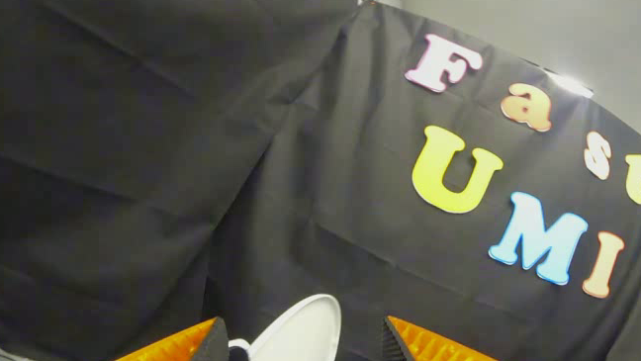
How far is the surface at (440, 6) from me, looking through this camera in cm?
about 264.6 cm

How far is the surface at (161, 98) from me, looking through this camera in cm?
about 74.9 cm

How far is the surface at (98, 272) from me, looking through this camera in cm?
about 72.9 cm

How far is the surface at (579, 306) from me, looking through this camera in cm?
about 84.5 cm

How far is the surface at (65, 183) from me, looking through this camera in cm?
about 60.9 cm

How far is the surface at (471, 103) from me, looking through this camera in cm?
about 112.7 cm

